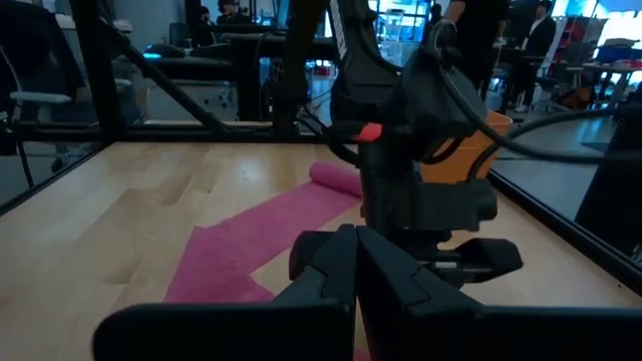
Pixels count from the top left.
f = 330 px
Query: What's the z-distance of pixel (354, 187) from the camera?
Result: roughly 19.6 in
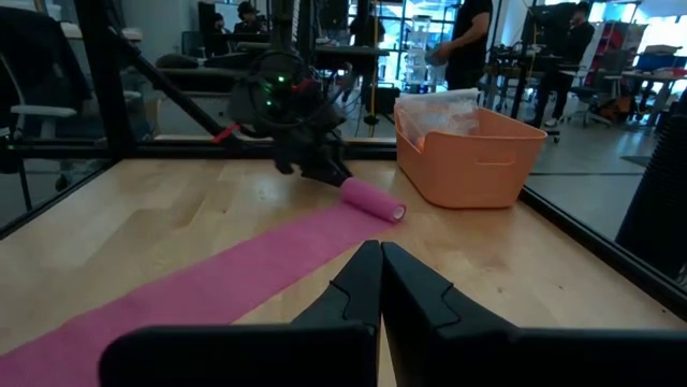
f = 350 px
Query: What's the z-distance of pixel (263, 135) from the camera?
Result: roughly 20.4 in
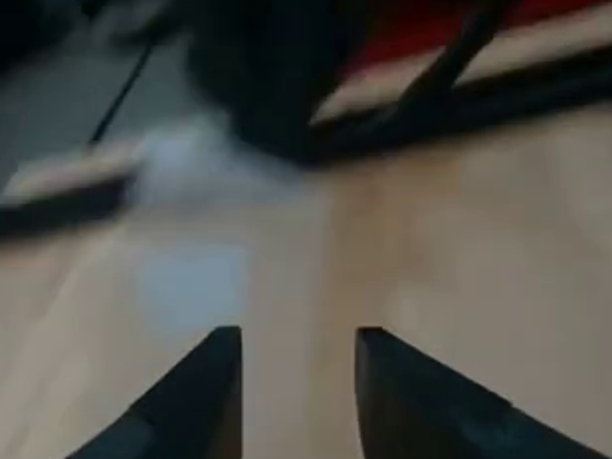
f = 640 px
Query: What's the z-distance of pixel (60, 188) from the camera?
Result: roughly 28.6 in
